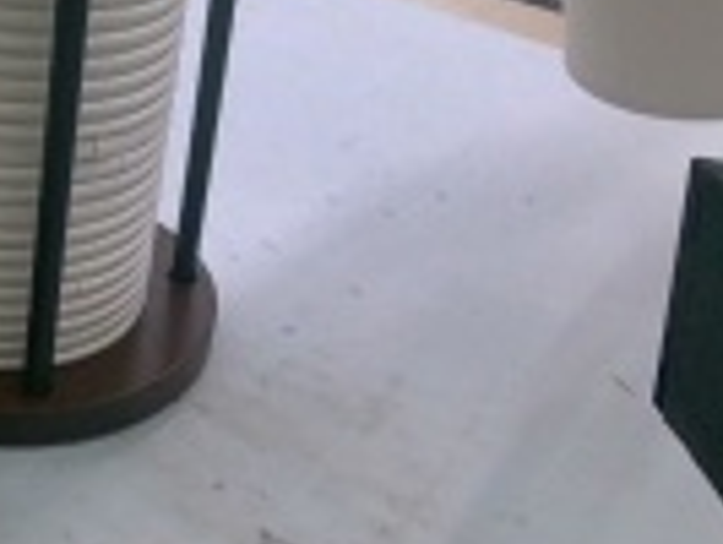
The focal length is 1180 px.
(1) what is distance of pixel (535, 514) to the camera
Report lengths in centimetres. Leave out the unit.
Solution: 28.9
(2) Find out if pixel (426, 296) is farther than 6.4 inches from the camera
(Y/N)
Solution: Y
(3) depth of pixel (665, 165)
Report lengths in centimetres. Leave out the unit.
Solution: 48.8
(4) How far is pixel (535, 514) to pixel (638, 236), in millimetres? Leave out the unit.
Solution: 164
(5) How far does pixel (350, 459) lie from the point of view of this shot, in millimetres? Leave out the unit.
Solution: 291
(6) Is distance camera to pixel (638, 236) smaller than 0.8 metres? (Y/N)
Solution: Y
